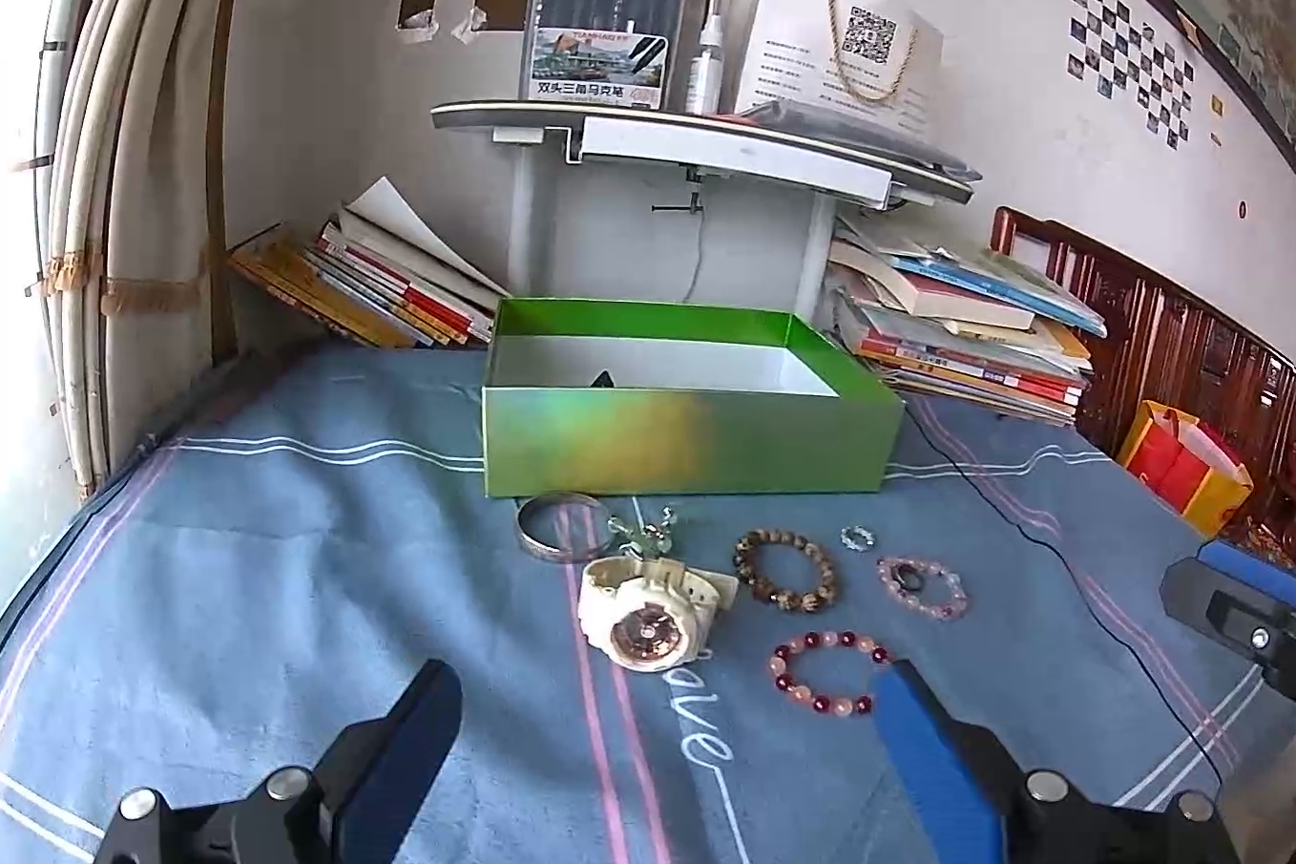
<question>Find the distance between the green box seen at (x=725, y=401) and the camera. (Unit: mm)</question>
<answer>341 millimetres</answer>
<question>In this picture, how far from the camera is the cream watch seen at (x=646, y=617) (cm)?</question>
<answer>24.1 centimetres</answer>
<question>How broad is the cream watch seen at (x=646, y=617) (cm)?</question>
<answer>5.8 centimetres</answer>
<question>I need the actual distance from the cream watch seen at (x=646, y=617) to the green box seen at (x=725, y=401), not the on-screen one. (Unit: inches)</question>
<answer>6.1 inches</answer>
